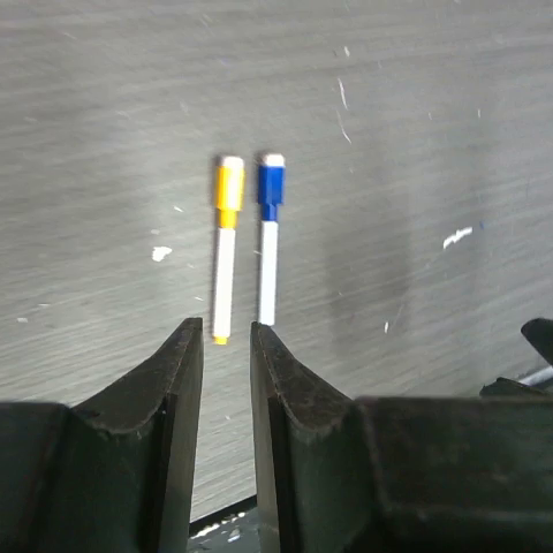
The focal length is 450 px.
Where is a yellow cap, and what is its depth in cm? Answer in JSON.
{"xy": [232, 166], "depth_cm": 25.5}
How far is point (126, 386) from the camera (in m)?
0.09
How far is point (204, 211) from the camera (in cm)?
26.7
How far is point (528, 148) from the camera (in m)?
0.36
